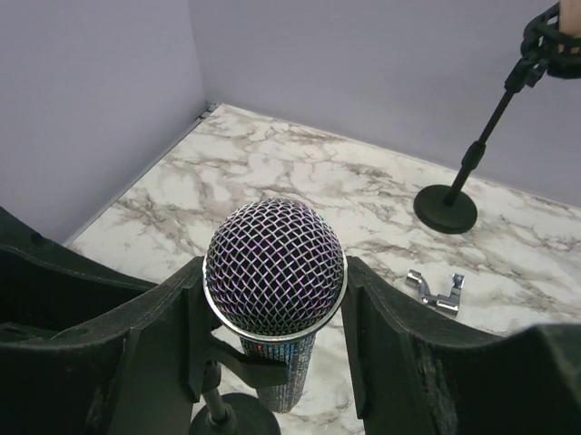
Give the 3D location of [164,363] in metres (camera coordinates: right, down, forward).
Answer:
(-0.032, 0.036, 0.087)

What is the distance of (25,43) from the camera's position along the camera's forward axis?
46.8 centimetres

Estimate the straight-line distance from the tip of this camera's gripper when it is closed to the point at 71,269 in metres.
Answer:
0.09

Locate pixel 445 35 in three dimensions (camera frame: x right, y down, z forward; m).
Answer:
(0.245, -0.296, 0.568)

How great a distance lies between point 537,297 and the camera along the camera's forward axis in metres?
0.54

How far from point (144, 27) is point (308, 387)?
0.66m

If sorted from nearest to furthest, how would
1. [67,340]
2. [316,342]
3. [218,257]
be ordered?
[67,340] → [218,257] → [316,342]

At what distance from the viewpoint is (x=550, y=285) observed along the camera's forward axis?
1.801ft

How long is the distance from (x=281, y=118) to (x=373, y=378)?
782mm

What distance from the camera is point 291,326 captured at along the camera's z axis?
110 mm

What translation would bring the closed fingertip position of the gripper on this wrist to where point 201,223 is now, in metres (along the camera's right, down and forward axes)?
(-0.151, -0.013, 0.468)

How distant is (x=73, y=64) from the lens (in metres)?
0.54

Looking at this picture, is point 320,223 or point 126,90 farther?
point 126,90

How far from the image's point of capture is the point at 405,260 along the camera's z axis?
57.5 cm

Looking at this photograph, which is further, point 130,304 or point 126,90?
point 126,90

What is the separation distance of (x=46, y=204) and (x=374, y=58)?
610 mm

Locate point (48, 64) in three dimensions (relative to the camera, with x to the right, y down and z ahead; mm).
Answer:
(-349, -221, 503)

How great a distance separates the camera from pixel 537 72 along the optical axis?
42.5cm

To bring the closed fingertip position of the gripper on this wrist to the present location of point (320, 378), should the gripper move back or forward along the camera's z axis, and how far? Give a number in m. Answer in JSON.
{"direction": "forward", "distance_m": 0.307}

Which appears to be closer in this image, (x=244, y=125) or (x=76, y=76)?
(x=76, y=76)

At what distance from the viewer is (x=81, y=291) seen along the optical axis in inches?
6.30

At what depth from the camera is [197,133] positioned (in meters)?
0.78

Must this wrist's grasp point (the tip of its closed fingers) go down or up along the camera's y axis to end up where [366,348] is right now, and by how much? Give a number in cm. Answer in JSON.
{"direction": "down", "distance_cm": 1.7}

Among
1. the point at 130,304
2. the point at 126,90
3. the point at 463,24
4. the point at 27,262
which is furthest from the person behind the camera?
the point at 126,90

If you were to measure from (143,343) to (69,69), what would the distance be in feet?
1.99

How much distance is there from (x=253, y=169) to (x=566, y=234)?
22.71 inches

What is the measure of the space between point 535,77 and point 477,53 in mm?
168
